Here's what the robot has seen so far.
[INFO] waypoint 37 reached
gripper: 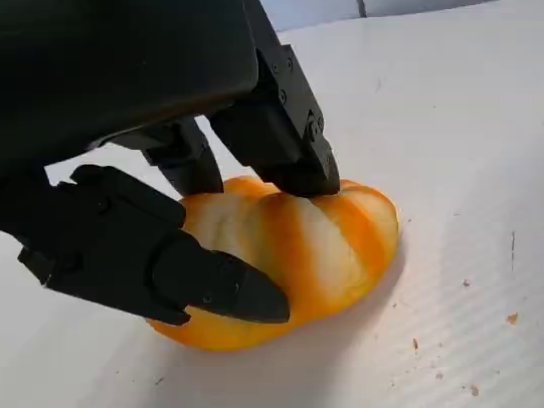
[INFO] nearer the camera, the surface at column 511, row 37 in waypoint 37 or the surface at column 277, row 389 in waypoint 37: surface at column 277, row 389 in waypoint 37
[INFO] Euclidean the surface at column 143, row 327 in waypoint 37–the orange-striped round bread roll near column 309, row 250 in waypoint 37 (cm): 10.1
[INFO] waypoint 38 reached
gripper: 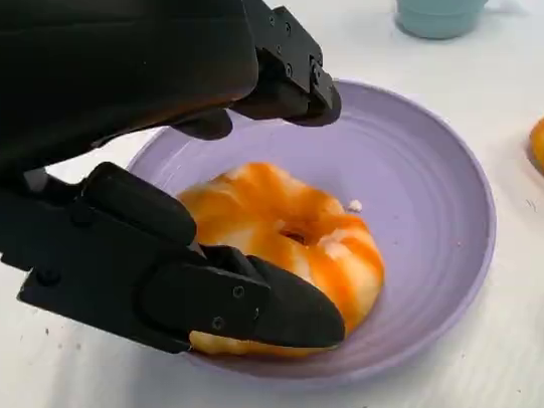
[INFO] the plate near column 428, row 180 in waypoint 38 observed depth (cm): 22.0
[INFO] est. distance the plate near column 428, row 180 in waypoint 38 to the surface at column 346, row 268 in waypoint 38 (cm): 8.7
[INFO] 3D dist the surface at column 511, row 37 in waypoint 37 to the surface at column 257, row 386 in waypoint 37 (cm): 28.9
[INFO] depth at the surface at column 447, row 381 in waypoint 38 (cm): 16.8
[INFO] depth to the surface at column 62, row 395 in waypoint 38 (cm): 18.4
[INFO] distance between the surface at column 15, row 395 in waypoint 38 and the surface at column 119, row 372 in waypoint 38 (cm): 5.1
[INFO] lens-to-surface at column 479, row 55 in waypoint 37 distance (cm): 27.7
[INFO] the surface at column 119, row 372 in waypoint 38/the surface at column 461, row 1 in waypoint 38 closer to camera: surface at column 119, row 372 in waypoint 38
